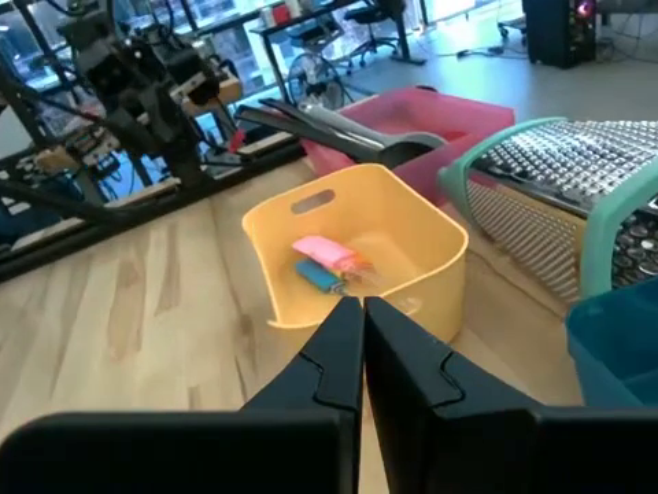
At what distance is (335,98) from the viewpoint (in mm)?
3593

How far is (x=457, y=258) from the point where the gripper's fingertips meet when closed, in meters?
0.177

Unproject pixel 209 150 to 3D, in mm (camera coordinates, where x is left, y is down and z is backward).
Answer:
(209, -168, -778)

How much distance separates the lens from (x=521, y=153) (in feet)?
1.100

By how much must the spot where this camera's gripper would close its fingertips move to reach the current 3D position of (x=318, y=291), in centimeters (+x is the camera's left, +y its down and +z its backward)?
(2.0, 2.3, -30.7)

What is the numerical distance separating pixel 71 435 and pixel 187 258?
558 mm

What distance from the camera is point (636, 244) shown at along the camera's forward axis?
339 millimetres

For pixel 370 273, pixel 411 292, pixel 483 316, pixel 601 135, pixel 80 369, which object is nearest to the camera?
pixel 411 292

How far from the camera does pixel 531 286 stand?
0.349 metres

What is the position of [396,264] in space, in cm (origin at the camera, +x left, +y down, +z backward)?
(-6.3, 1.6, -41.5)

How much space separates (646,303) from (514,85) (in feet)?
11.138

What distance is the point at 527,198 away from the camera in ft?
0.971

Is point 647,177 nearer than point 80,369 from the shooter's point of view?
Yes

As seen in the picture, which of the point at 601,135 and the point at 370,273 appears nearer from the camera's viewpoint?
the point at 601,135

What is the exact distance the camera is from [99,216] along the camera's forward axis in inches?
27.38

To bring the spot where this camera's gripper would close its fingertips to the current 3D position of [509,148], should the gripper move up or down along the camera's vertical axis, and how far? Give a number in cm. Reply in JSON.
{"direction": "up", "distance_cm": 9.6}

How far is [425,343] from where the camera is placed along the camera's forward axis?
0.080 meters

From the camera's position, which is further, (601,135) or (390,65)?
(390,65)

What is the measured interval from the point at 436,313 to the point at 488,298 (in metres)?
0.083

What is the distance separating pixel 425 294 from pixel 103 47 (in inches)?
18.39

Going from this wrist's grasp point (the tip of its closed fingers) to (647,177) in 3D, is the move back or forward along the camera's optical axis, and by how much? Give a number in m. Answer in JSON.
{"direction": "forward", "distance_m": 0.106}

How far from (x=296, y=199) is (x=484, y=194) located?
168 millimetres

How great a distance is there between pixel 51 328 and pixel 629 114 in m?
2.742

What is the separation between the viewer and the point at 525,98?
2.946m

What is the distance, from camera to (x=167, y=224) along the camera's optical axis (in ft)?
2.238

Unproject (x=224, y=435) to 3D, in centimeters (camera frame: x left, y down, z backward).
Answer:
(0.8, 1.4, -3.4)

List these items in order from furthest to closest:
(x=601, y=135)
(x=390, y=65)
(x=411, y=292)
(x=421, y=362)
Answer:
(x=390, y=65) → (x=601, y=135) → (x=411, y=292) → (x=421, y=362)
